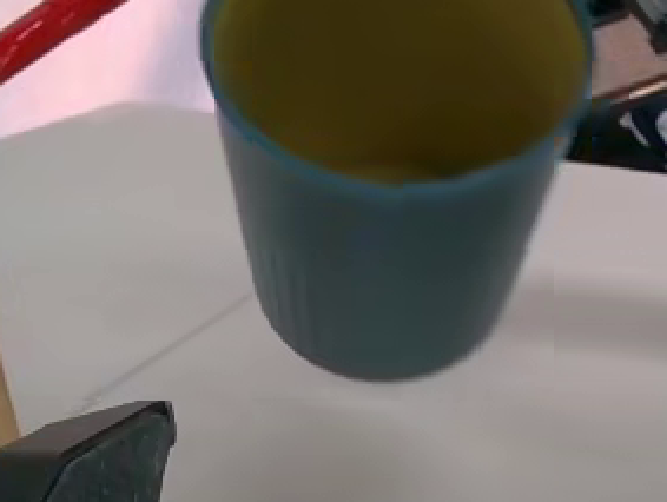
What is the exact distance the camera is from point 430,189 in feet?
0.622

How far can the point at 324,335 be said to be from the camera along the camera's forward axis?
24.1 cm

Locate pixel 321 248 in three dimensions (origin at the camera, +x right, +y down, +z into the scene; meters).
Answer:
(-0.002, 0.000, 0.209)

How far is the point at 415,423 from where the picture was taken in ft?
1.272

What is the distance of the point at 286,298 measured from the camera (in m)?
0.236

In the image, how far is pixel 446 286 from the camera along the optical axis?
218 mm

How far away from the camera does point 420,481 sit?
349 millimetres

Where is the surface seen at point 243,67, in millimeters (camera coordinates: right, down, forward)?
(-20, -41, 219)

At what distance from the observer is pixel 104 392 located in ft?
1.402

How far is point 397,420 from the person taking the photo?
0.390m

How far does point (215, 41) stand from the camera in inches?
7.95
